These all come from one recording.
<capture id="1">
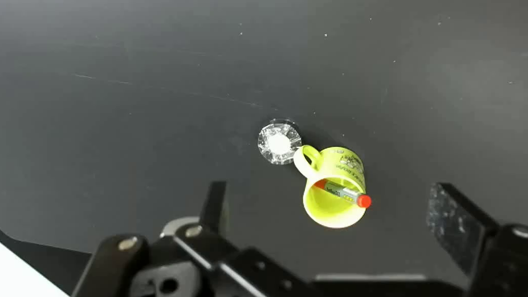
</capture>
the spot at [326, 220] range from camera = 0.54 meters
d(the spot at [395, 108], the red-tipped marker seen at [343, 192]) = 0.15 meters
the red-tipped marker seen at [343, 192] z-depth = 0.52 meters
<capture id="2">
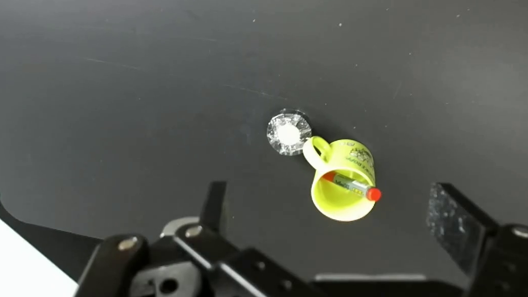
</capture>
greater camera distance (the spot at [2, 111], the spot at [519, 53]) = the spot at [2, 111]
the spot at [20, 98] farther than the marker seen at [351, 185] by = 0.18 meters
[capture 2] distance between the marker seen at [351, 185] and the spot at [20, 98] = 0.61 meters
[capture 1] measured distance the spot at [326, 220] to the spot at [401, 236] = 0.17 meters
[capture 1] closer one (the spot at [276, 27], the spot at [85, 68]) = the spot at [276, 27]
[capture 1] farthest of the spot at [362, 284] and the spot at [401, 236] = the spot at [401, 236]
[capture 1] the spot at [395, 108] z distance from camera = 0.54 meters
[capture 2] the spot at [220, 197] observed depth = 0.14 meters
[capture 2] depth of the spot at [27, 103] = 0.69 meters
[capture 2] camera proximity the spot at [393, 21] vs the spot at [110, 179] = the spot at [393, 21]
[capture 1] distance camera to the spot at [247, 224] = 0.69 meters
